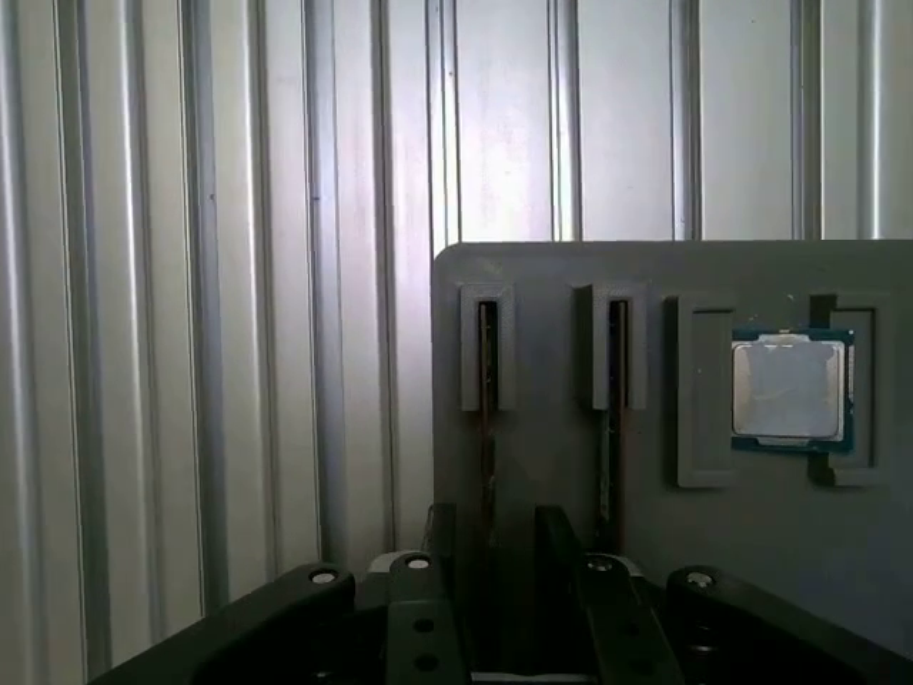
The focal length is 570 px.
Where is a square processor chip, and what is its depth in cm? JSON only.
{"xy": [791, 374], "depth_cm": 16.8}
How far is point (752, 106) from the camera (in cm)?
18.1
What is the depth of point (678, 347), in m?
0.168
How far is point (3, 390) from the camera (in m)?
0.184
